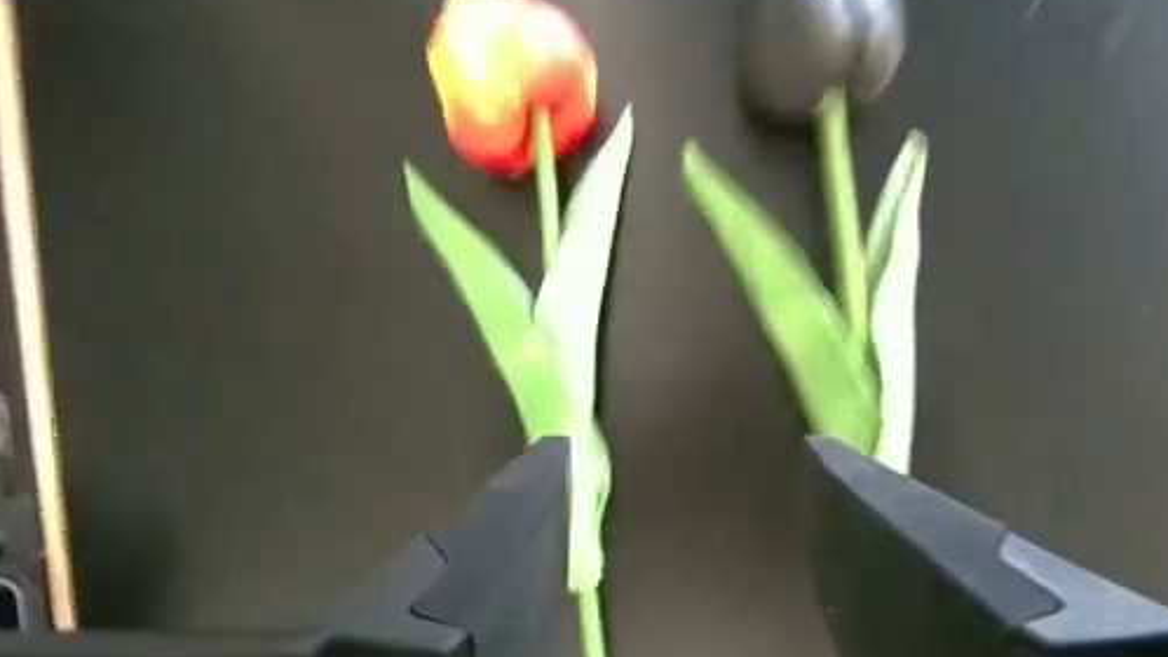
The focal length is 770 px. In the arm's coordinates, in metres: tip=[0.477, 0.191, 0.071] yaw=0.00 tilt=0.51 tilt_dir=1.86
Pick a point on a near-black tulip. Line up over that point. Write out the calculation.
Near-black tulip: at (826, 19)
Where the gripper would land: (723, 461)
Gap right in the image ≈ 0.023 m
Gap up in the image ≈ 0.088 m
Image right, in the arm's axes = (cos(yaw), sin(yaw)) = (cos(0.00), sin(0.00)) = (1.000, 0.000)
Image up, in the arm's axes = (-sin(yaw), cos(yaw)) = (0.000, 1.000)
Move = gap right * image right + gap up * image up = 0.023 * (1.000, 0.000) + 0.088 * (0.000, 1.000) = (0.023, 0.088) m
New position = tip + move = (0.477, 0.191) + (0.023, 0.088) = (0.500, 0.279) m
Length of the move = sqrt(0.023^2 + 0.088^2) = 0.091 m
Lined up already (within 0.02 m)? 0.091 >= 0.02, so no
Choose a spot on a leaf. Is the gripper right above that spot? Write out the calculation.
Leaf: at (793, 306)
Where the gripper would land: (723, 461)
Gap right in the image ≈ 0.016 m
Gap up in the image ≈ 0.034 m
Image right, in the arm's axes = (cos(yaw), sin(yaw)) = (cos(0.00), sin(0.00)) = (1.000, 0.000)
Image up, in the arm's axes = (-sin(yaw), cos(yaw)) = (0.000, 1.000)
Move = gap right * image right + gap up * image up = 0.016 * (1.000, 0.000) + 0.034 * (0.000, 1.000) = (0.016, 0.034) m
New position = tip + move = (0.477, 0.191) + (0.016, 0.034) = (0.493, 0.225) m
Length of the move = sqrt(0.016^2 + 0.034^2) = 0.038 m
Lined up (within 0.02 m)? 0.038 >= 0.02, so no
